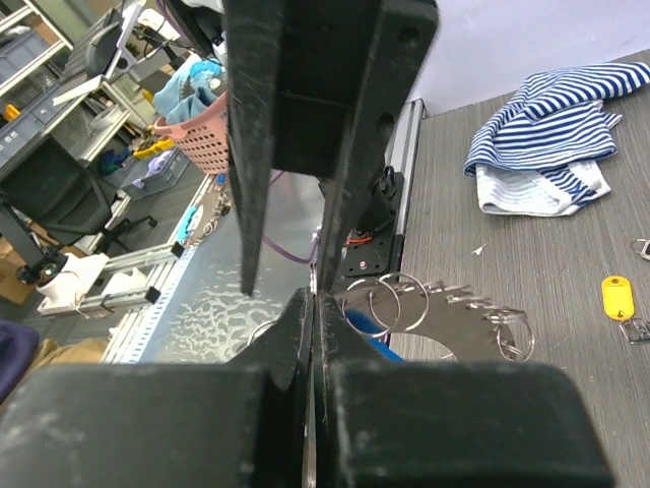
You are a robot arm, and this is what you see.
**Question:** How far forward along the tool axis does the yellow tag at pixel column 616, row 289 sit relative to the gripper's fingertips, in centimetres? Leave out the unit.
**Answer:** 13.0

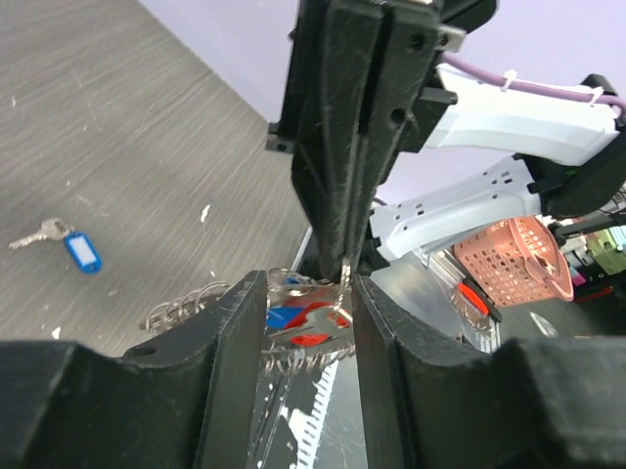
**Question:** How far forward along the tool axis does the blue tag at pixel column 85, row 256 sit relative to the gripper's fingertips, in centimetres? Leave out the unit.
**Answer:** 15.6

